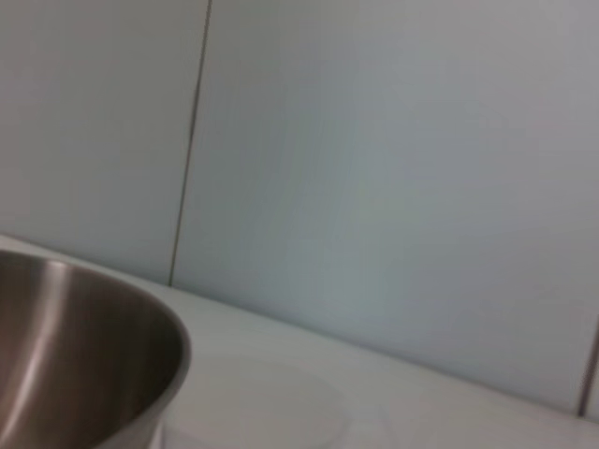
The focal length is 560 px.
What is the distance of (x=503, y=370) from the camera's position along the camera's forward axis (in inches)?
18.95

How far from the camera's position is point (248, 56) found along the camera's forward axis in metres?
0.563

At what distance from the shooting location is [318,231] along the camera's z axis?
21.56 inches

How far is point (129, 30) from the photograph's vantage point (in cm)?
60.9

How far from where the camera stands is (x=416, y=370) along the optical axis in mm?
483

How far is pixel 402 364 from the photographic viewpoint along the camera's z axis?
491mm

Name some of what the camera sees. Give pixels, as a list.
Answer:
- bowl (80, 359)

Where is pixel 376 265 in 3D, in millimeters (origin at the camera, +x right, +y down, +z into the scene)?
(66, 36, 524)

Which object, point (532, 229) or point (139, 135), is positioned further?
point (139, 135)

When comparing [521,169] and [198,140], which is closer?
[521,169]

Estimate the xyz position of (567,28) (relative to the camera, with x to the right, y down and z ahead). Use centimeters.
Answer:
(19.8, -15.0, 43.3)

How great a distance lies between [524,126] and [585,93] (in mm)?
48

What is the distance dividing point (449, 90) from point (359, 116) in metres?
0.082

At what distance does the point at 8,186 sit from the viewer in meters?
0.690

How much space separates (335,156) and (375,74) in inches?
3.23

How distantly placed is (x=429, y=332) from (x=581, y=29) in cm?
27.3

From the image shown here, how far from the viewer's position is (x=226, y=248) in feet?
1.960
